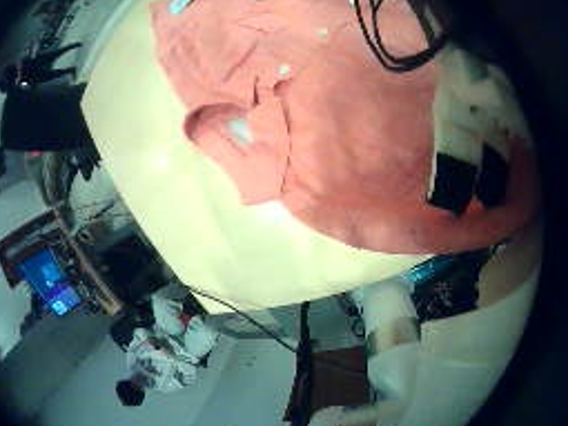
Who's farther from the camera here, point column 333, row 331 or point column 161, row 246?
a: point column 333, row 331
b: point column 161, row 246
a
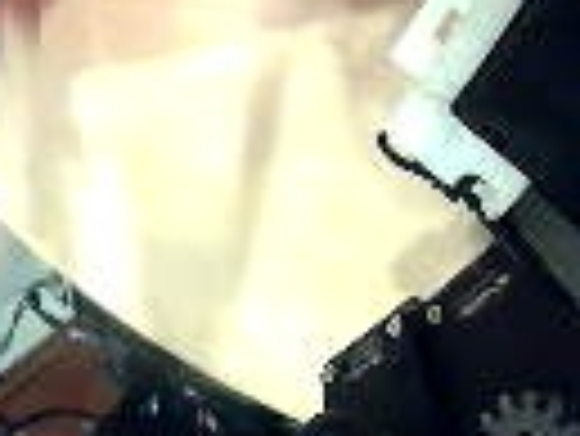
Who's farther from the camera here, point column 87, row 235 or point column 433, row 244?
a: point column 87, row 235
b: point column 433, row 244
a
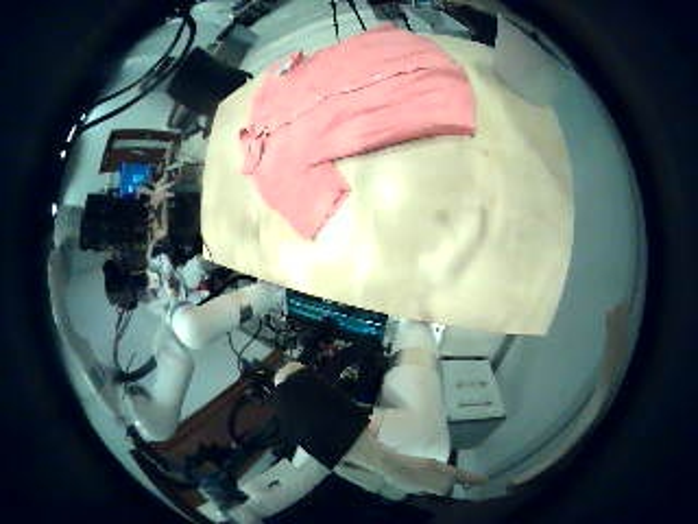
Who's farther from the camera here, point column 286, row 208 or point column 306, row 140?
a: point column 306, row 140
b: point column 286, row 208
b
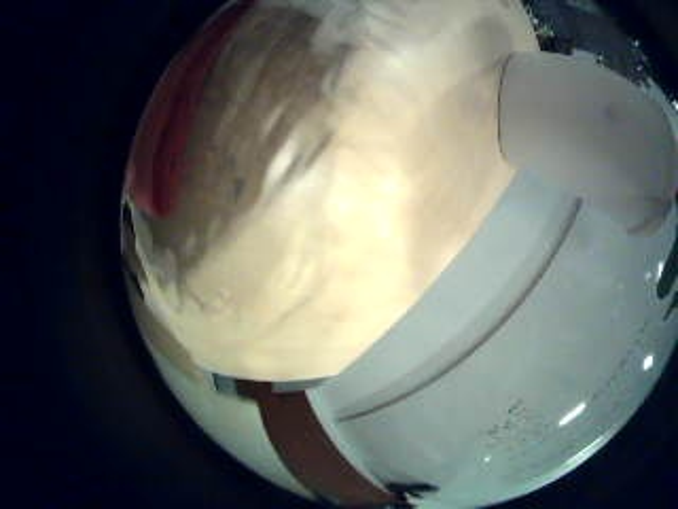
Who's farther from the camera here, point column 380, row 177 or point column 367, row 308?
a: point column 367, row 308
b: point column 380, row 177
a
